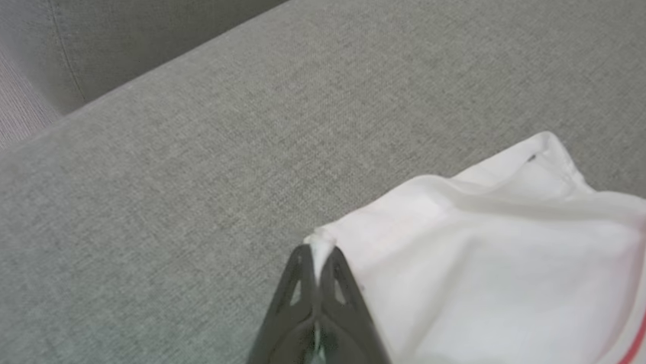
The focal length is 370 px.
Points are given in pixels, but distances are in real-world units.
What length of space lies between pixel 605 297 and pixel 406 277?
0.228 feet

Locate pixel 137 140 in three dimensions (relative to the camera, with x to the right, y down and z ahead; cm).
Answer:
(-6.2, -1.4, 12.6)

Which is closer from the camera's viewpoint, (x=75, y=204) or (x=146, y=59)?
(x=75, y=204)

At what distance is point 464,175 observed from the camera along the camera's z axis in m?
0.14

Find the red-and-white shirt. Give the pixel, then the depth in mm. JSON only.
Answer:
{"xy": [590, 316], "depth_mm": 118}

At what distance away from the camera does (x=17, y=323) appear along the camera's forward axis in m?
0.09

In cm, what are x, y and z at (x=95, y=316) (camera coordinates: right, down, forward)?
(-6.2, 3.7, 9.7)

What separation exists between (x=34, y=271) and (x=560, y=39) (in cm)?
22.8

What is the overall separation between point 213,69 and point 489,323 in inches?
5.24

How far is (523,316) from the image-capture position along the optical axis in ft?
0.38

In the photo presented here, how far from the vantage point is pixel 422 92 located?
0.15 metres

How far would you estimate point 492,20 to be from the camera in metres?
0.18

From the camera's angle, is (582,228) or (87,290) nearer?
(87,290)

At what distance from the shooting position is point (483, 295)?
118 mm

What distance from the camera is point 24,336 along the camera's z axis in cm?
9.2

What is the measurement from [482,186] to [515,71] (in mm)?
62

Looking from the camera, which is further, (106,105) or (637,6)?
(637,6)

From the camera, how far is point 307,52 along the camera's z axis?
155 mm
